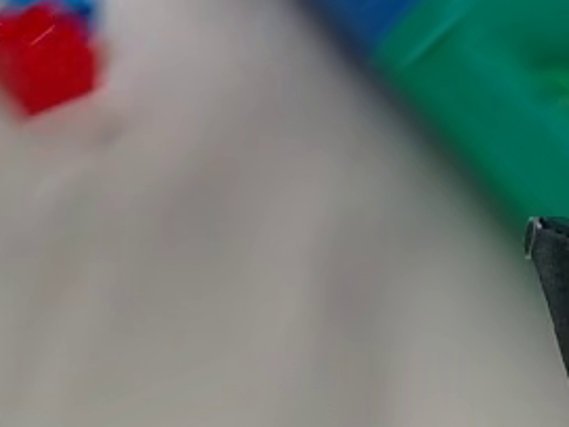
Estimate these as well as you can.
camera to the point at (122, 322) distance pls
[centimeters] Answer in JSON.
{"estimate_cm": 22.0}
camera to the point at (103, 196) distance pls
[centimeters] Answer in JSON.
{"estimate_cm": 25.2}
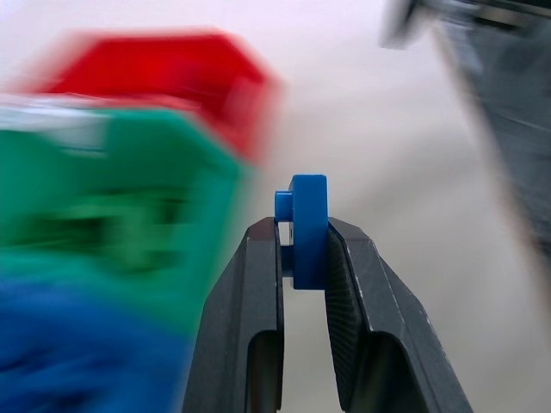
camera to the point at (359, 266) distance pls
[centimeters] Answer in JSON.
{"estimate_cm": 7.0}
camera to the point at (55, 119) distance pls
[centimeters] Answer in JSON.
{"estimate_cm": 21.8}
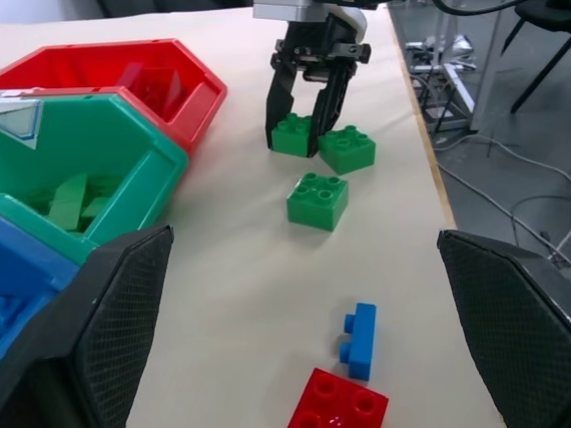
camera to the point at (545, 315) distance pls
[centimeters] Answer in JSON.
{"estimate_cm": 6.5}
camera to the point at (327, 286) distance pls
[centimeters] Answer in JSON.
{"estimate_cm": 22.6}
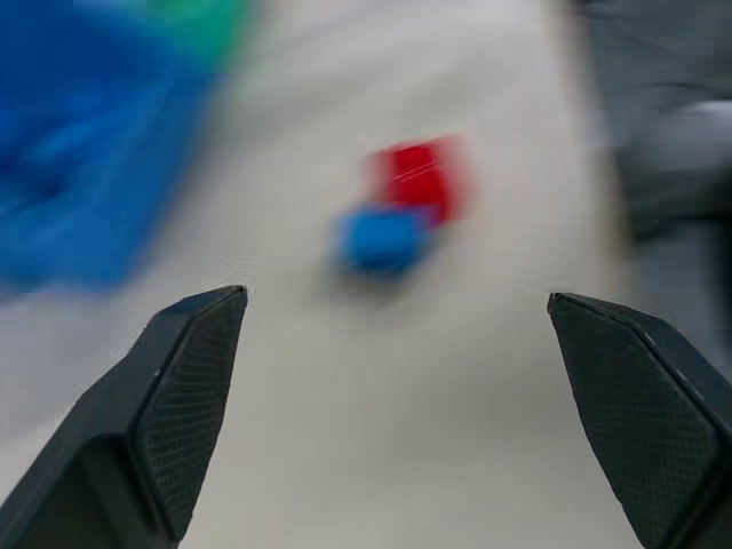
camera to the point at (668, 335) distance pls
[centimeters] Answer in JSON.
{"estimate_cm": 7.2}
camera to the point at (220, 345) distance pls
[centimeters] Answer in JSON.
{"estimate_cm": 8.5}
